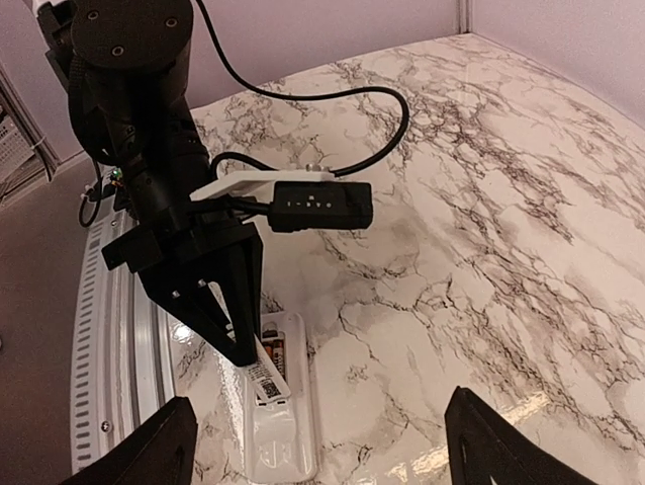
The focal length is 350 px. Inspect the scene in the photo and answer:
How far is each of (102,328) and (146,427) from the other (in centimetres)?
30.2

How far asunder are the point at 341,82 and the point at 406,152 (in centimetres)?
23.9

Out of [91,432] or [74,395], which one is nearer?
[91,432]

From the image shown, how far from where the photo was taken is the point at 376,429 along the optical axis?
216 millimetres

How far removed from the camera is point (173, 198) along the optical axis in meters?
0.18

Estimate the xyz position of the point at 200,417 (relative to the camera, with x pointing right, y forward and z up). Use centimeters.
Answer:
(-9.5, 23.9, -13.8)

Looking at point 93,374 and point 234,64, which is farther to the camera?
point 234,64

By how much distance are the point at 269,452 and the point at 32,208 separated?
2.147ft

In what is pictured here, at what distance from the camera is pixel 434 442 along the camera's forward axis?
20.2 centimetres

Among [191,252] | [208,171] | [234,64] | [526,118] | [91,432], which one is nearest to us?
[191,252]

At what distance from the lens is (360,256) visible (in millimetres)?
315

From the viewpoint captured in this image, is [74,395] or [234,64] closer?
[74,395]

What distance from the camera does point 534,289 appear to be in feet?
0.85

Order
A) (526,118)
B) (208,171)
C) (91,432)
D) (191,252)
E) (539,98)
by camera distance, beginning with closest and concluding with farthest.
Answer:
1. (191,252)
2. (208,171)
3. (91,432)
4. (526,118)
5. (539,98)

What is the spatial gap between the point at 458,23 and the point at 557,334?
808mm

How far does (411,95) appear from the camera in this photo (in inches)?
19.34

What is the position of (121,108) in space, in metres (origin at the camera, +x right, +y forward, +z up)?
(-0.099, 0.143, 0.066)

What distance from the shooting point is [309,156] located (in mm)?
427

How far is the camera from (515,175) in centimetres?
34.7

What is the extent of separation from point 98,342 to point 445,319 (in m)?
0.33

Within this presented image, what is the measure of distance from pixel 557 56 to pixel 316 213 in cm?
67.1

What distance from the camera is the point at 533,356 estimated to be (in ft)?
0.73

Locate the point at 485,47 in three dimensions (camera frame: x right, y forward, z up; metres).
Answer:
(0.347, 0.601, 0.409)
